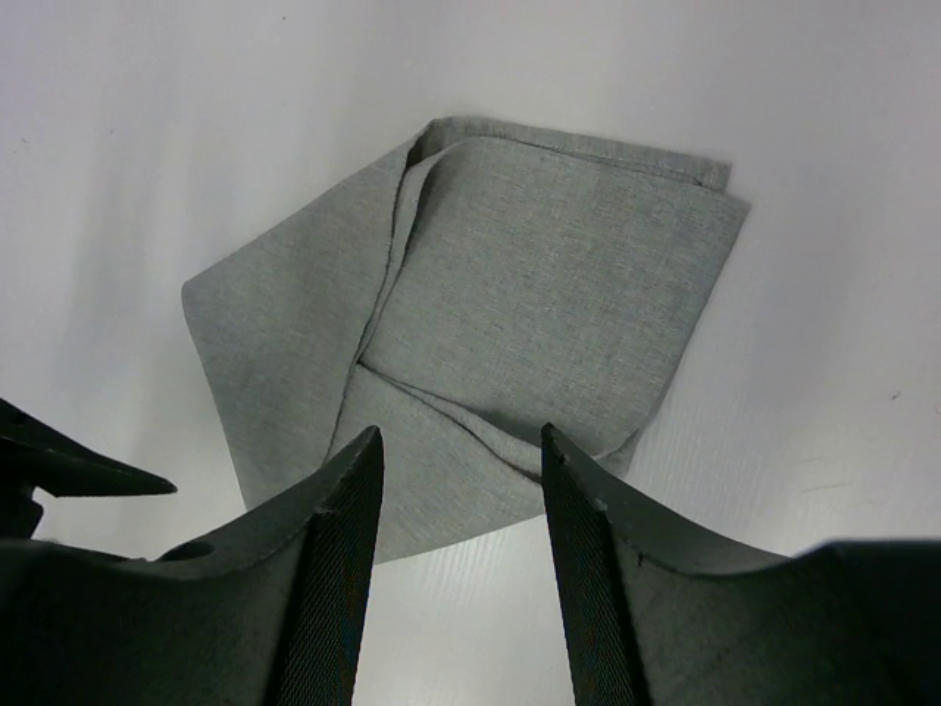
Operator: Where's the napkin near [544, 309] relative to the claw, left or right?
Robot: right
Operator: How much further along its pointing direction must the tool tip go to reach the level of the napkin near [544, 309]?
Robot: 15.3 centimetres
